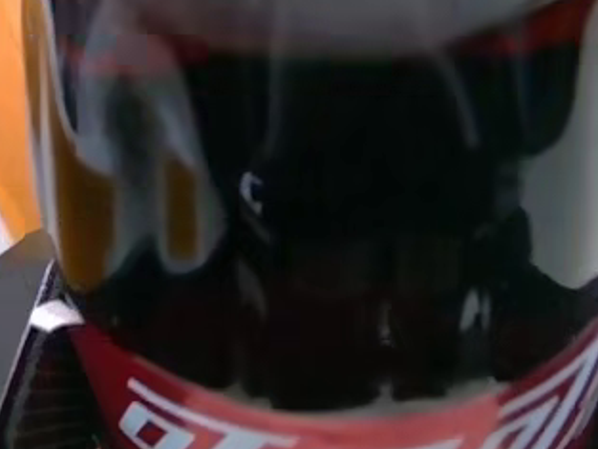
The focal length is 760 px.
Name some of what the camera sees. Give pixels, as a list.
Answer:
- sixth cola bottle (341, 207)

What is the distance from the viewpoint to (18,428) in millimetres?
58

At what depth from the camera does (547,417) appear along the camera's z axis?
6.5cm

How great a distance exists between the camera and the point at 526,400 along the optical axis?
0.204 feet

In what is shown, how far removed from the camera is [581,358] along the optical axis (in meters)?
0.064

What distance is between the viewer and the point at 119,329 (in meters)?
0.060

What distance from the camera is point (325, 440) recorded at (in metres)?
0.058

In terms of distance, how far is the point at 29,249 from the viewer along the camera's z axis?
0.243 feet

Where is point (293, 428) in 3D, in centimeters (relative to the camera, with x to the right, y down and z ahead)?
(-0.1, 1.5, 5.8)

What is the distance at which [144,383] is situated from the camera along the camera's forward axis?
61mm

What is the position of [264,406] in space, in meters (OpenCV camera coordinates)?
(-0.003, 0.014, 0.058)
